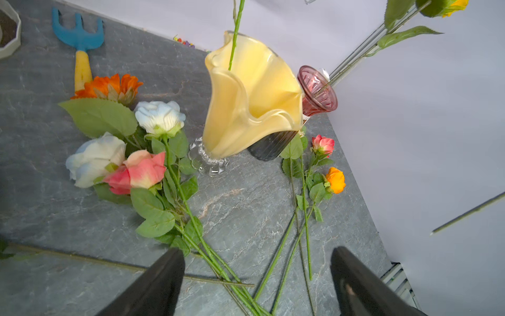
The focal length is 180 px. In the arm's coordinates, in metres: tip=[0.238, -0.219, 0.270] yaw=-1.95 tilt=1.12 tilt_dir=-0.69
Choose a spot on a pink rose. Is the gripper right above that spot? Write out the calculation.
Pink rose: at (141, 172)
Going straight down, the gripper lands at: (167, 269)
Gap right in the image ≈ -0.074 m
Gap up in the image ≈ 0.112 m
Image right, in the arm's axes = (cos(yaw), sin(yaw)) = (cos(-1.95), sin(-1.95)) = (-0.370, -0.929)
Image up, in the arm's axes = (-sin(yaw), cos(yaw)) = (0.929, -0.370)
Move = gap right · image right + gap up · image up = -0.074 · (-0.370, -0.929) + 0.112 · (0.929, -0.370) = (0.131, 0.027) m
Goal = tip + move = (0.238, -0.219) + (0.131, 0.027) = (0.369, -0.192) m
Length of the move = √(0.131² + 0.027²) = 0.134 m
Lined up (within 0.02 m)? 0.134 ≥ 0.02, so no
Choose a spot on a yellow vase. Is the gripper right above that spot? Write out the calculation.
Yellow vase: at (255, 84)
Going straight down, the gripper lands at: (167, 269)
Gap right in the image ≈ 0.046 m
Gap up in the image ≈ 0.241 m
Image right, in the arm's axes = (cos(yaw), sin(yaw)) = (cos(-1.95), sin(-1.95)) = (-0.370, -0.929)
Image up, in the arm's axes = (-sin(yaw), cos(yaw)) = (0.929, -0.370)
Move = gap right · image right + gap up · image up = 0.046 · (-0.370, -0.929) + 0.241 · (0.929, -0.370) = (0.207, -0.132) m
Goal = tip + move = (0.238, -0.219) + (0.207, -0.132) = (0.445, -0.351) m
Length of the move = √(0.207² + (-0.132)²) = 0.246 m
Lined up (within 0.02 m)? 0.246 ≥ 0.02, so no
